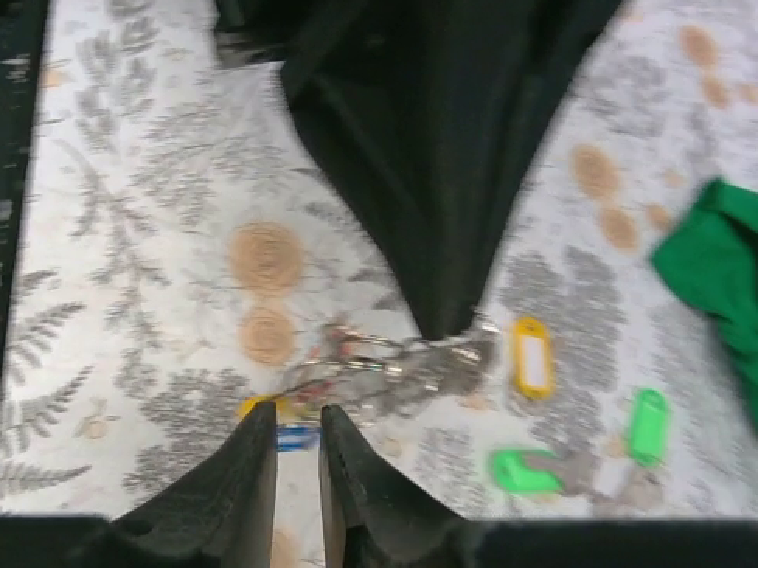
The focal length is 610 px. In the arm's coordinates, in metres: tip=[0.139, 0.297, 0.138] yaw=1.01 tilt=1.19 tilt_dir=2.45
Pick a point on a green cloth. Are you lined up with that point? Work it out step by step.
Green cloth: at (724, 261)
Spot straight below the gripper: (212, 468)
Gap right in the picture ≈ 0.321 m
Gap up in the picture ≈ 0.137 m
Picture right, in the arm's axes = (cos(yaw), sin(yaw)) = (cos(1.01), sin(1.01)) = (0.532, 0.847)
Picture up, in the arm's axes = (-sin(yaw), cos(yaw)) = (-0.847, 0.532)
Move = gap right × picture right + gap up × picture up = 0.321 × (0.532, 0.847) + 0.137 × (-0.847, 0.532) = (0.055, 0.345) m
New position = tip + move = (0.139, 0.297) + (0.055, 0.345) = (0.194, 0.642) m
Length of the move = √(0.055² + 0.345²) = 0.349 m
Lined up (within 0.02 m)? 0.349 ≥ 0.02, so no
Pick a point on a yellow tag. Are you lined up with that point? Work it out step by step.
Yellow tag: at (531, 339)
Spot straight below the gripper: (212, 468)
Gap right in the picture ≈ 0.175 m
Gap up in the picture ≈ 0.075 m
Picture right, in the arm's axes = (cos(yaw), sin(yaw)) = (cos(1.01), sin(1.01)) = (0.532, 0.847)
Picture up, in the arm's axes = (-sin(yaw), cos(yaw)) = (-0.847, 0.532)
Move = gap right × picture right + gap up × picture up = 0.175 × (0.532, 0.847) + 0.075 × (-0.847, 0.532) = (0.030, 0.188) m
New position = tip + move = (0.139, 0.297) + (0.030, 0.188) = (0.169, 0.485) m
Length of the move = √(0.030² + 0.188²) = 0.190 m
Lined up (within 0.02 m)? 0.190 ≥ 0.02, so no
